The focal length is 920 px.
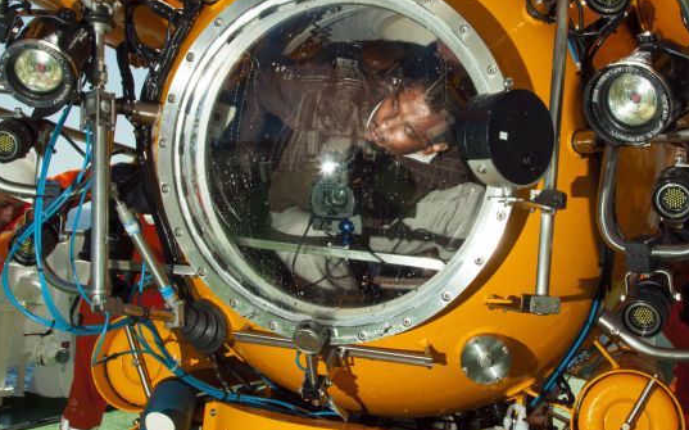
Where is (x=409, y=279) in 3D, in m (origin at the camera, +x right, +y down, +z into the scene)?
(0.14, 0.14, 1.95)

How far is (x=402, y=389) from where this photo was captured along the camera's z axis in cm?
201

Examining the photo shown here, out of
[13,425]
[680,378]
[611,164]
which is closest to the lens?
[611,164]

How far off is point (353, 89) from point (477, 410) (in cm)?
82

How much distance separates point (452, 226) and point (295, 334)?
0.40 meters

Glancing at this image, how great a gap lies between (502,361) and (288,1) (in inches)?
34.7

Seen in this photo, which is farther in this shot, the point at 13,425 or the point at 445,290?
the point at 13,425

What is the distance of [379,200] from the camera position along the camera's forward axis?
1952mm

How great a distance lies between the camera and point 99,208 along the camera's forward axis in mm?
1942

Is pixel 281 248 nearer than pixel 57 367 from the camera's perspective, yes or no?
Yes

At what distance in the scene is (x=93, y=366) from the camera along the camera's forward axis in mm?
2438

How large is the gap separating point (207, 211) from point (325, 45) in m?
0.45

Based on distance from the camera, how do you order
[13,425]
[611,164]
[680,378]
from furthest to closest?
[13,425]
[680,378]
[611,164]

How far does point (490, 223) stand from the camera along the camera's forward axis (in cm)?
184

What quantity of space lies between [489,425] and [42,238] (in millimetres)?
1188

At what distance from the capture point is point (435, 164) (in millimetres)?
1934

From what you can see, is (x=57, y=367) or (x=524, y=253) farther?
(x=57, y=367)

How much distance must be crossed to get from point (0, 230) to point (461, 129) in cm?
213

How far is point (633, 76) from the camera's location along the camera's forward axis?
5.69 feet

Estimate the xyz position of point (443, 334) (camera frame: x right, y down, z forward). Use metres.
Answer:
(0.21, 0.25, 1.93)

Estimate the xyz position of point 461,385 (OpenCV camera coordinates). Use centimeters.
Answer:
(26, 37, 200)

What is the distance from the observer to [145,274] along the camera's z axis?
213 cm

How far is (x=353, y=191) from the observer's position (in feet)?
6.41
